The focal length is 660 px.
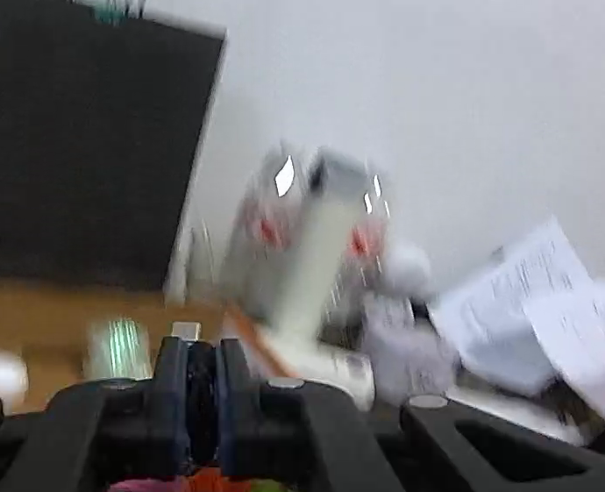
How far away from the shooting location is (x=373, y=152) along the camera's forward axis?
86.3cm

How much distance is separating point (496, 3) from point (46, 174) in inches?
25.83

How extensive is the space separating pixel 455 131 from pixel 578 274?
0.342 m

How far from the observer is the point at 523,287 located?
975 millimetres

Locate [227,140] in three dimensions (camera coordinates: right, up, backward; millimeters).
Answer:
(-90, 127, -781)

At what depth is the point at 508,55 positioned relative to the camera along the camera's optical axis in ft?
2.956

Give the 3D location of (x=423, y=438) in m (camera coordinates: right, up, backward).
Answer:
(0.018, -0.027, -0.090)

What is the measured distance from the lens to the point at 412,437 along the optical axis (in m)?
0.094

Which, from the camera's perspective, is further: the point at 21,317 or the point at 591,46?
the point at 591,46

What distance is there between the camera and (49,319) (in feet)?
1.819

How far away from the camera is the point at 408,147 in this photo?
882mm

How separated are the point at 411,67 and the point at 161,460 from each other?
81.4 cm

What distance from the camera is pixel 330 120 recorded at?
824 millimetres

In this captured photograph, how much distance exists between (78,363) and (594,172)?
34.88 inches

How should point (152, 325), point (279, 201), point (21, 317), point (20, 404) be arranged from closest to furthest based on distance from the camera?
point (20, 404), point (21, 317), point (152, 325), point (279, 201)

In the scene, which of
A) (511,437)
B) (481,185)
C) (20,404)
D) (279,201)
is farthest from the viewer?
(481,185)

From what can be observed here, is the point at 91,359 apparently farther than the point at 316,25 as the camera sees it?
No

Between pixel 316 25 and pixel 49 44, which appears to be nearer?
pixel 49 44

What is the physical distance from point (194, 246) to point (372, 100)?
306 millimetres

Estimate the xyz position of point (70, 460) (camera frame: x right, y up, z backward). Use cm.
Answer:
(-2.8, -2.7, -7.5)

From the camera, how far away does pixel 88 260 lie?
0.646 metres

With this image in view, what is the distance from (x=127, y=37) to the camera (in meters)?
0.598

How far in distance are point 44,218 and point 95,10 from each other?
0.214 m
